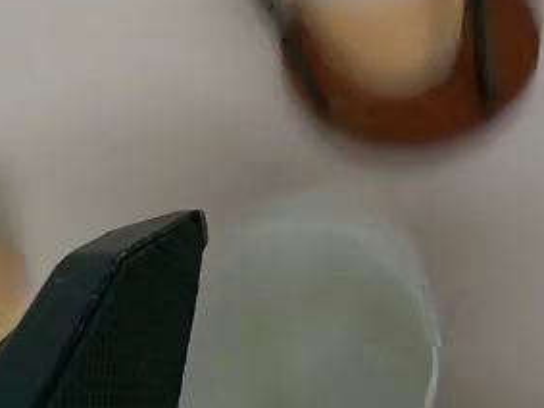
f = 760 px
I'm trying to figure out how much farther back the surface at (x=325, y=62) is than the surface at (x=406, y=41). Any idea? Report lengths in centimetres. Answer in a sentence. The surface at (x=325, y=62) is more remote from the camera than the surface at (x=406, y=41) by 4.7 cm.
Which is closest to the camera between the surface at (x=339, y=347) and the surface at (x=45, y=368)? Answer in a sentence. Looking at the surface at (x=339, y=347) and the surface at (x=45, y=368), the camera sits closer to the surface at (x=45, y=368).
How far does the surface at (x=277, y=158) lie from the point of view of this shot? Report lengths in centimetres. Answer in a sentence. As far as I can tell, the surface at (x=277, y=158) is 29.8 cm from the camera.
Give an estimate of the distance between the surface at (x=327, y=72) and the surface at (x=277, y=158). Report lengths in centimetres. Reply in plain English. Straight-line distance, the surface at (x=327, y=72) to the surface at (x=277, y=158): 4.0 cm.
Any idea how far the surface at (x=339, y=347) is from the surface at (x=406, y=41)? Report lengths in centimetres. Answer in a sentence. In the real scene, the surface at (x=339, y=347) and the surface at (x=406, y=41) are separated by 10.8 cm, point to point.
